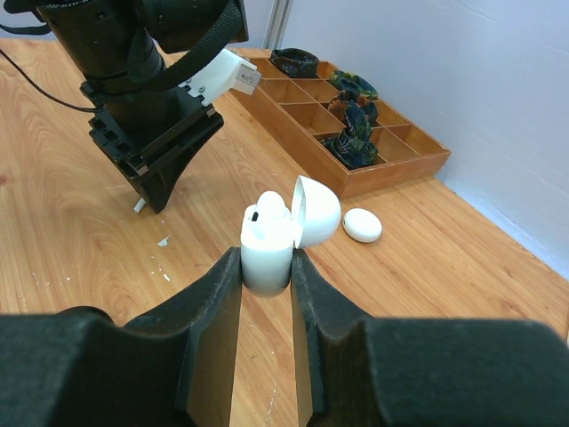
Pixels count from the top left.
depth from camera for pixel (355, 150)
A rough figure will do. The depth at pixel (355, 150) is 46 cm.
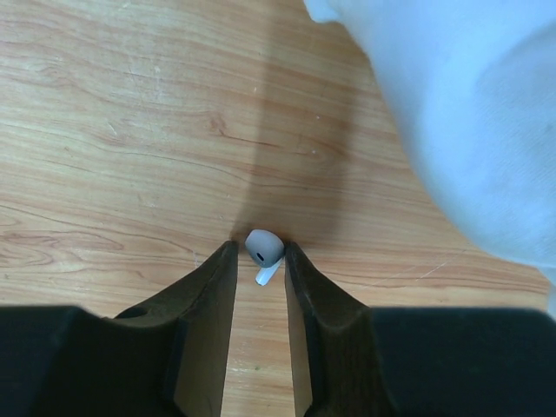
depth from camera for pixel (36, 270)
A rough figure will do. The depth at pixel (36, 270) is 16 cm.
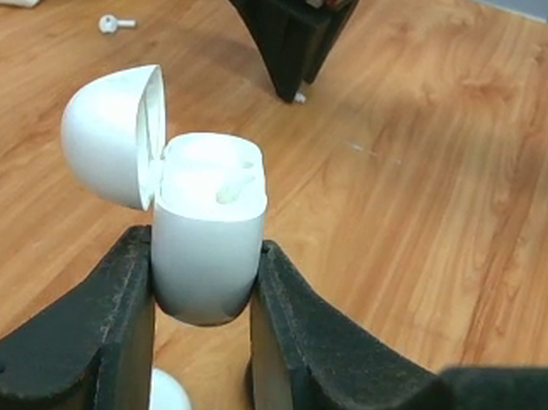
depth from camera for pixel (307, 193)
A rough figure will do. The depth at pixel (307, 193) is 43 cm.
